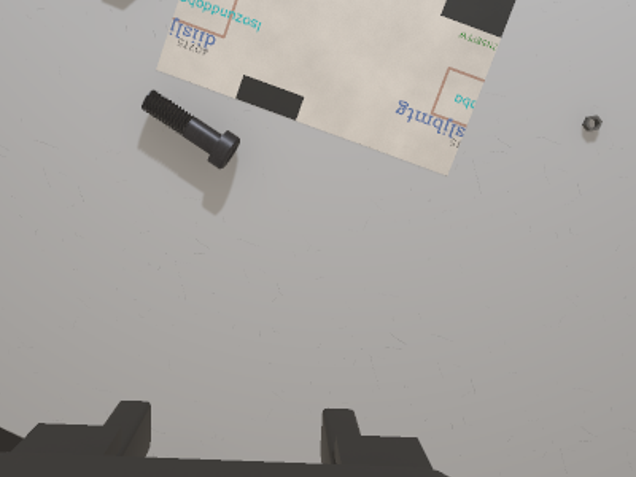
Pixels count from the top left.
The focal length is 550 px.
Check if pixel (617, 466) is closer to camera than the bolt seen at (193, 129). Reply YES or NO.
NO

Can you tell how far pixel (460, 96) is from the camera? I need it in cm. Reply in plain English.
Pixel (460, 96) is at a depth of 37.6 centimetres.

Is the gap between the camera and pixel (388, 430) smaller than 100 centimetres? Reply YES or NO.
YES

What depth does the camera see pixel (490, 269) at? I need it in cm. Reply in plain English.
The photo places pixel (490, 269) at a depth of 38.9 centimetres.

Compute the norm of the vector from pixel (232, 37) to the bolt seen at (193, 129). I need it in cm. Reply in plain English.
The actual distance between pixel (232, 37) and the bolt seen at (193, 129) is close to 7.0 centimetres.

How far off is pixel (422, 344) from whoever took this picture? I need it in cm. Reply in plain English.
Pixel (422, 344) sits 39.3 centimetres from the camera.

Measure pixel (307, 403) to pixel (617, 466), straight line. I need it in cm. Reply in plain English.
As the crow flies, pixel (307, 403) to pixel (617, 466) is 22.8 centimetres.

